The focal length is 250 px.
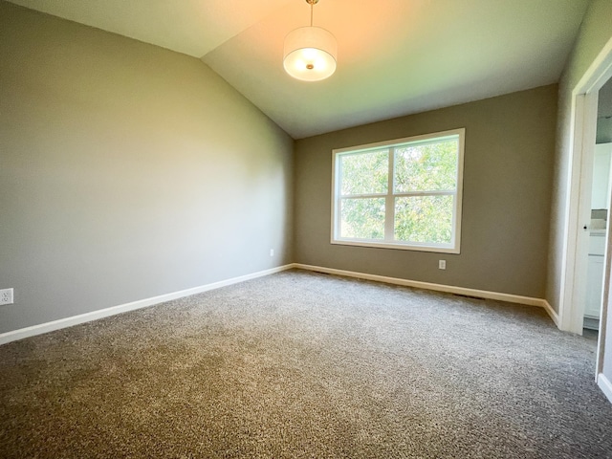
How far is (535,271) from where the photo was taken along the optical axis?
2.70m

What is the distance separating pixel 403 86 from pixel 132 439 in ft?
12.1

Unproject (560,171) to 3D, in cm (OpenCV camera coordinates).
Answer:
(241, -55, 232)

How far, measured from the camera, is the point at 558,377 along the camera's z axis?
1.49 m

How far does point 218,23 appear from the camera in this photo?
237cm

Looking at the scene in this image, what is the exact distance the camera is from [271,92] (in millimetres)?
3381

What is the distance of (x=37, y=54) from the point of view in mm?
1942

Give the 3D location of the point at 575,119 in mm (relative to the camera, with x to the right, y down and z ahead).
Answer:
(2182, -895, 1989)

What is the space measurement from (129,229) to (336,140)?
10.4 feet

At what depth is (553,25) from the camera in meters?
2.00

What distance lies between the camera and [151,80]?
260 centimetres

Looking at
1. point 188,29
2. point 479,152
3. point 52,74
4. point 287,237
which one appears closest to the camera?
point 52,74

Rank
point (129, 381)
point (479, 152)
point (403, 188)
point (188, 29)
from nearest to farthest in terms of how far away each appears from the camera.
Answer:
point (129, 381) < point (188, 29) < point (479, 152) < point (403, 188)

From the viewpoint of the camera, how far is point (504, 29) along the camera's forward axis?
2092 millimetres

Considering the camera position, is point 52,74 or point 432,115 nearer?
point 52,74

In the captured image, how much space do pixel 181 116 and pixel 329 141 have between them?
226 centimetres

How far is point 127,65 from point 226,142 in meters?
1.22

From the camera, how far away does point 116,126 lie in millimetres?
2369

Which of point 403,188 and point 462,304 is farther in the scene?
point 403,188

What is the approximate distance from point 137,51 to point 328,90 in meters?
2.10

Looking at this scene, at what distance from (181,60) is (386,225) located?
3.36m

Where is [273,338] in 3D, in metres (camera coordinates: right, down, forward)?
(-0.26, 0.87, 1.96)

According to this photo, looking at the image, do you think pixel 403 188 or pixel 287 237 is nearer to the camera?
pixel 403 188
